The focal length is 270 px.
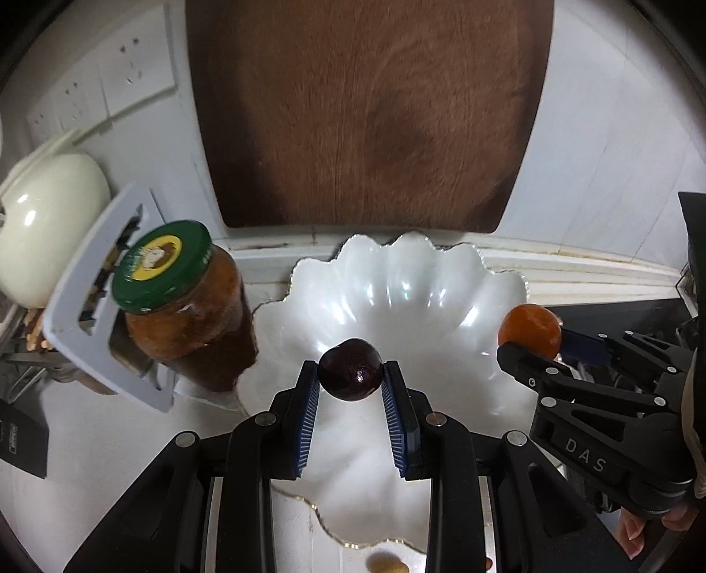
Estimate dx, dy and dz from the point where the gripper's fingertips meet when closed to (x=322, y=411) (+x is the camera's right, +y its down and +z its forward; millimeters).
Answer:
(-24, 62, 89)

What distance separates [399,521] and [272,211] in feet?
0.88

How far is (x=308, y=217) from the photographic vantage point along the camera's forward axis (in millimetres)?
231

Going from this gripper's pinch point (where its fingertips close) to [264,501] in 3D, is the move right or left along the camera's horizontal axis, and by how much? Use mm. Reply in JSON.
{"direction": "left", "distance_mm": 19}

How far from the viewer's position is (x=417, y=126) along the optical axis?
16.6 centimetres

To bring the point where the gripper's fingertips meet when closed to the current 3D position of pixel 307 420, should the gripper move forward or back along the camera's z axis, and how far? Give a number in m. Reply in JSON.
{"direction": "back", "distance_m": 0.049}

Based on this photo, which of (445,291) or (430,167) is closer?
(430,167)

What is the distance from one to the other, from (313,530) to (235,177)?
300 mm

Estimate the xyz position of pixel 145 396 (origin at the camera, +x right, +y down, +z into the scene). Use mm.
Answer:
(-177, 84, 175)

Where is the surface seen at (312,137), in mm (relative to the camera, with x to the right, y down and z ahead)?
(-28, -120, 173)

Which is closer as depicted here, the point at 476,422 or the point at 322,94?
the point at 322,94

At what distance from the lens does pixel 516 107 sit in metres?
0.14

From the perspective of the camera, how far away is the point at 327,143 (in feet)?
0.58

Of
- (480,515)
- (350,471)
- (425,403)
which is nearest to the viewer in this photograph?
(480,515)

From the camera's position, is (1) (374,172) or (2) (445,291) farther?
(2) (445,291)

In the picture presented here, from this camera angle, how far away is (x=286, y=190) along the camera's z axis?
208 mm

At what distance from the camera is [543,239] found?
0.949 ft

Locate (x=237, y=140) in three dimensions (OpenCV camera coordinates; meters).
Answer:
(-0.086, -0.122, 0.169)

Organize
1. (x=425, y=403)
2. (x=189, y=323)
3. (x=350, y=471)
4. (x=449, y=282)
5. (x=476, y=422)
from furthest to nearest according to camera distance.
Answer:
(x=449, y=282), (x=476, y=422), (x=350, y=471), (x=189, y=323), (x=425, y=403)

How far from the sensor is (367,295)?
277mm

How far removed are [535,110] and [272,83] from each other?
0.20 meters

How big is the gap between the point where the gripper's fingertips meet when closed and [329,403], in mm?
111

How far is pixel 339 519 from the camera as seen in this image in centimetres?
12.9

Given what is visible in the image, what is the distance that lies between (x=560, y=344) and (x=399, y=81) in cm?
20.2

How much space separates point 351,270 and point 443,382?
0.462 ft

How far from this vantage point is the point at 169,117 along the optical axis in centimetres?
16.0

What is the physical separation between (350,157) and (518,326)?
6.60 inches
